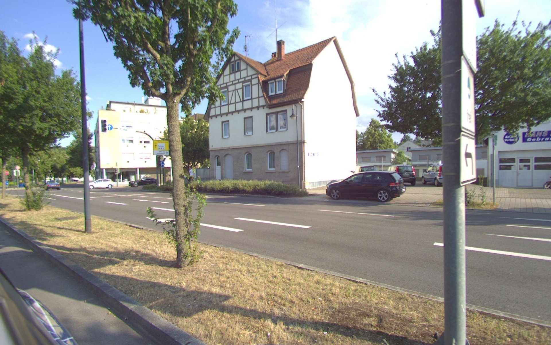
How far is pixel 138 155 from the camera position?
53.0 m

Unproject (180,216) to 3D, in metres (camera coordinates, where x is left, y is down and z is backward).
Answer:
(3.49, 1.67, -11.02)

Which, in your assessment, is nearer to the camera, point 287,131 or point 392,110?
point 392,110

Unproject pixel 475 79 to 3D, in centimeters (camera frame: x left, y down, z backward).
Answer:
(-136, -59, -191)

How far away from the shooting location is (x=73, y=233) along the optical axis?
7315mm

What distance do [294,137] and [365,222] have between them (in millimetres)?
13501

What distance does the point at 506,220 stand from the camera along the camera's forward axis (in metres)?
8.66

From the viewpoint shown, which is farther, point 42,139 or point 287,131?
point 287,131

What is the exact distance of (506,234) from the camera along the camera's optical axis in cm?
677

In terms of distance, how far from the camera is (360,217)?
989cm

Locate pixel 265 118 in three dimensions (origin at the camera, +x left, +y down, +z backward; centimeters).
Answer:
(45, -419, -2334)

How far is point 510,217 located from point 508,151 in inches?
639

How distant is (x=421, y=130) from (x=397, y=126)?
160cm

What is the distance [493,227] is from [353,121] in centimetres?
2100

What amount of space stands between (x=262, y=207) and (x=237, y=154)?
40.0 feet

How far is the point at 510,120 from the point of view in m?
11.9

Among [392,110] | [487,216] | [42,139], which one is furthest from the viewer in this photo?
[392,110]

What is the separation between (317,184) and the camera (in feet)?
73.1

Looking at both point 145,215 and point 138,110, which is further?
point 138,110

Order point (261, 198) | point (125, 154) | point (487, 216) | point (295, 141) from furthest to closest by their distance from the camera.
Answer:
1. point (125, 154)
2. point (295, 141)
3. point (261, 198)
4. point (487, 216)

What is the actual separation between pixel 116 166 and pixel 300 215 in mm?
48240

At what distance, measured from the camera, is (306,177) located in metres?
21.1

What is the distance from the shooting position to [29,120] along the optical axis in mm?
9724
